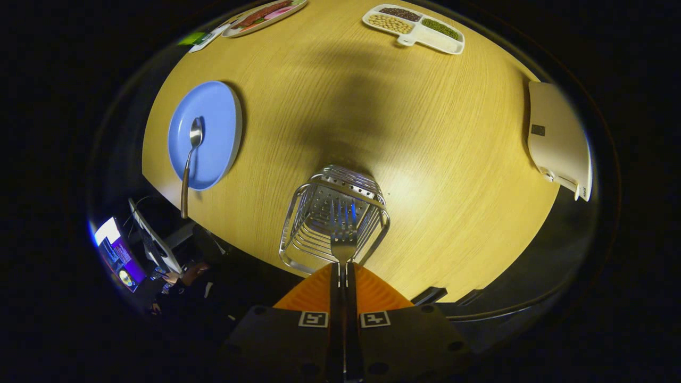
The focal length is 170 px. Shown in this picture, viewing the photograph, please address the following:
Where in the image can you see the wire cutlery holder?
(334,215)

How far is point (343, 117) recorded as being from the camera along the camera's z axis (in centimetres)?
18.0

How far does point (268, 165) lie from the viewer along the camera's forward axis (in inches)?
8.44

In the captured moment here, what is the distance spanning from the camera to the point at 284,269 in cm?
28.8

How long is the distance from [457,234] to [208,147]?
42.2cm

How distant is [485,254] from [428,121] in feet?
0.90

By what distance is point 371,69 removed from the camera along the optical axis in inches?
5.92

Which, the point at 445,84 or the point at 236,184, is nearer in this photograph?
the point at 445,84

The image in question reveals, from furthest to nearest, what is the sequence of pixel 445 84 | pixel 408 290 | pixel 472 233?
pixel 408 290 → pixel 472 233 → pixel 445 84

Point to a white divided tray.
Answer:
(415,27)

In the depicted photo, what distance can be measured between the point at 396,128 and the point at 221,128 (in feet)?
0.81

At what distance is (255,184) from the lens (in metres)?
0.23

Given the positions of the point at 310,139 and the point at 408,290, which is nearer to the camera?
the point at 310,139

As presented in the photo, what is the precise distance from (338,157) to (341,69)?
131 mm

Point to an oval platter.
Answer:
(264, 16)

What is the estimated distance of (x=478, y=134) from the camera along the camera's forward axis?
0.515 ft

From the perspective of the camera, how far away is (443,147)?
0.17 metres

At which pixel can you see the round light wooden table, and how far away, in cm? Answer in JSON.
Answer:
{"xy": [436, 159], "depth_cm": 18.2}

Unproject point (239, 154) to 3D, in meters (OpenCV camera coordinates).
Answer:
(-0.153, -0.074, 0.214)

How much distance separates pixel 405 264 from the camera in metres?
0.24

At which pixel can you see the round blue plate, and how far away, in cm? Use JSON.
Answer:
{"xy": [208, 135], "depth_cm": 20.2}

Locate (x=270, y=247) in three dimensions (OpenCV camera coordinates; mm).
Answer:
(-126, 96, 269)

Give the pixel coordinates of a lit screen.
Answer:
(118, 252)
